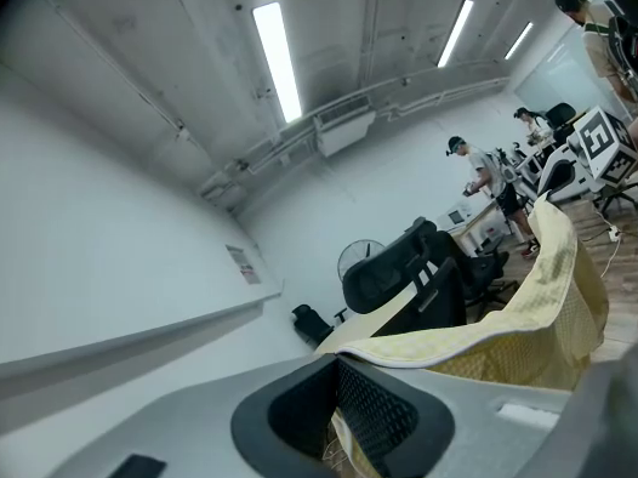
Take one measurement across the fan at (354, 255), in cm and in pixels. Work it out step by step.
Physical size ≈ 66.2 cm
Edges: (337, 268), (374, 241)
Size in pixels = √((374 − 337)² + (268 − 241)²) = 46 px
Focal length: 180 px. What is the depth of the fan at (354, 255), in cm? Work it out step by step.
Depth = focal length × physical size / size in pixels = 180 × 66.2 / 46 = 259.0 cm
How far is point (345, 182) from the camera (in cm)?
311.9
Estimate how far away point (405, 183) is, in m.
3.14
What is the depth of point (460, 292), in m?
0.63
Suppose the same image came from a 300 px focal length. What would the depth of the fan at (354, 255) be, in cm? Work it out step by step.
Depth = focal length × physical size / size in pixels = 300 × 66.2 / 46 = 431.7 cm
